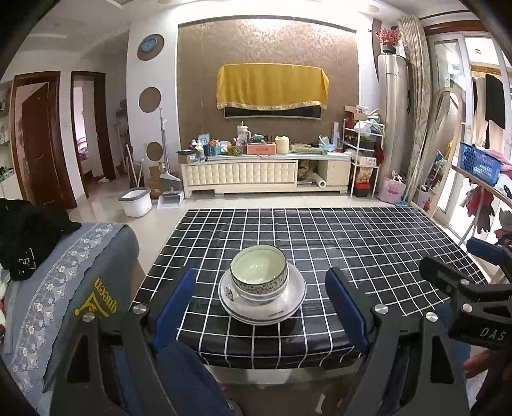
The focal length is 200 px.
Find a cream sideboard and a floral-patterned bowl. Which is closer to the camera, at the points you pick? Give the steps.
Cream sideboard: pixel (248, 172), depth ≈ 183.0 cm
Floral-patterned bowl: pixel (258, 269), depth ≈ 36.4 cm
Comparison: 36.4 < 183.0
Closer: floral-patterned bowl
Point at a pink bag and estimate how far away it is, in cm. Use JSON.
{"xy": [392, 191], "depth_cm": 172.0}
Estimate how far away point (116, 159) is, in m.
2.762
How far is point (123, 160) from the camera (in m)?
2.871
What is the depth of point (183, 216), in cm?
73.2
